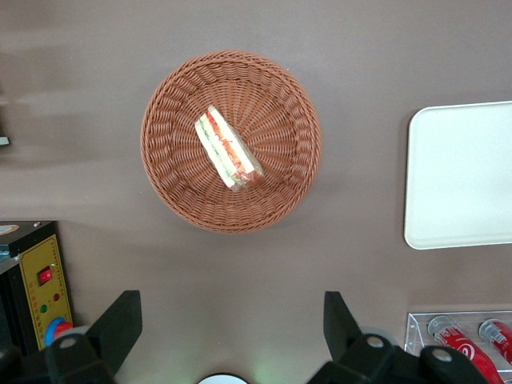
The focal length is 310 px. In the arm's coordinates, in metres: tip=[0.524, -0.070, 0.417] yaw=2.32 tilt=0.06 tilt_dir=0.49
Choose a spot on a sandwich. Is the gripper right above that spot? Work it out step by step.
Sandwich: pixel (228, 149)
Going straight down, the gripper lands at: (253, 174)
Gap right in the picture ≈ -0.034 m
Gap up in the picture ≈ 0.055 m
Picture right, in the arm's axes = (cos(yaw), sin(yaw)) = (cos(2.32), sin(2.32)) = (-0.681, 0.732)
Picture up, in the arm's axes = (-sin(yaw), cos(yaw)) = (-0.732, -0.681)
Move = gap right × picture right + gap up × picture up = -0.034 × (-0.681, 0.732) + 0.055 × (-0.732, -0.681) = (-0.017, -0.062) m
Target = tip + move = (0.524, -0.070) + (-0.017, -0.062) = (0.507, -0.132) m
Distance to move = √((-0.017)² + (-0.062)²) = 0.064 m
Lined up (within 0.02 m)? 0.064 ≥ 0.02, so no
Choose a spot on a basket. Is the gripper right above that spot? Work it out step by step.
Basket: pixel (172, 192)
Going straight down, the gripper lands at: (253, 174)
Gap right in the picture ≈ -0.139 m
Gap up in the picture ≈ -0.022 m
Picture right, in the arm's axes = (cos(yaw), sin(yaw)) = (cos(2.32), sin(2.32)) = (-0.681, 0.732)
Picture up, in the arm's axes = (-sin(yaw), cos(yaw)) = (-0.732, -0.681)
Move = gap right × picture right + gap up × picture up = -0.139 × (-0.681, 0.732) + (-0.022) × (-0.732, -0.681) = (0.111, -0.087) m
Target = tip + move = (0.524, -0.070) + (0.111, -0.087) = (0.635, -0.157) m
Distance to move = √(0.111² + (-0.087)²) = 0.141 m
Lined up (within 0.02 m)? 0.141 ≥ 0.02, so no
